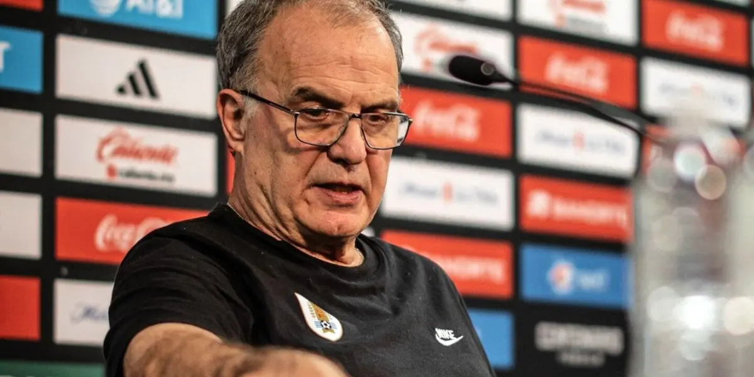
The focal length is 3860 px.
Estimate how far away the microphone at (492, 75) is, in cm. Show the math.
Opposite edges: (448, 62), (645, 126)
True size across the line of sight ≈ 24.7 cm
Size in the image = √((645 − 448)² + (126 − 62)²) = 207 px
Depth = focal length × true size / size in the image = 3860 × 24.7 / 207 = 460.6 cm
